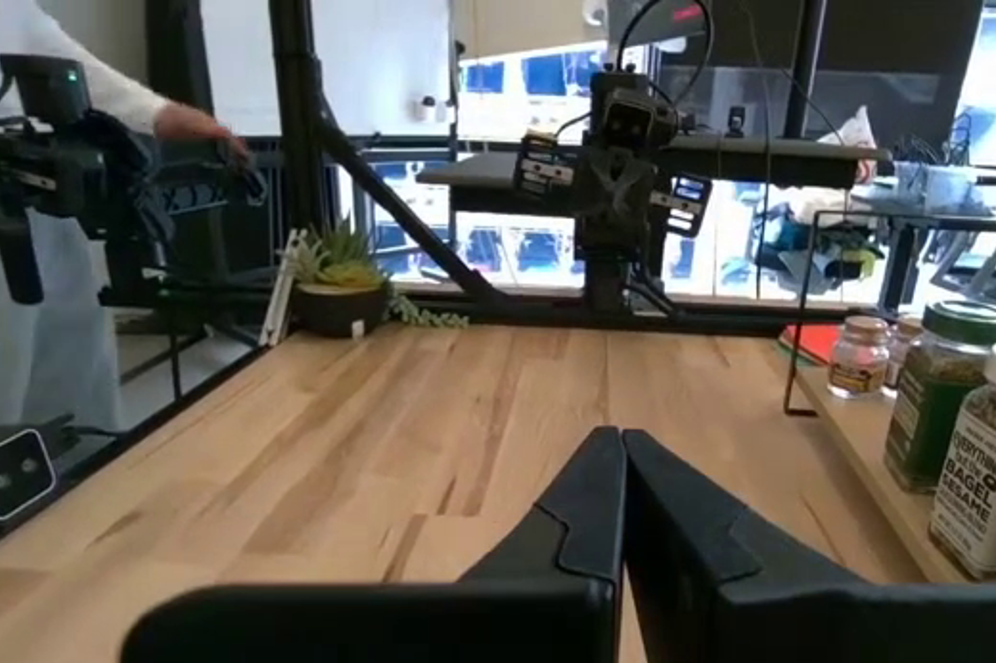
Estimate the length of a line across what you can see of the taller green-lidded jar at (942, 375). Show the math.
Real span ~ 10.9 cm
Endpoints: (893, 471), (980, 303)
Span in pixels = sqrt((980 - 893)**2 + (471 - 303)**2) = 189 px
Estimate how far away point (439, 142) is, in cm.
302.8
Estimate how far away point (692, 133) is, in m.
1.070
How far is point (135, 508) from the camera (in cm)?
39.3
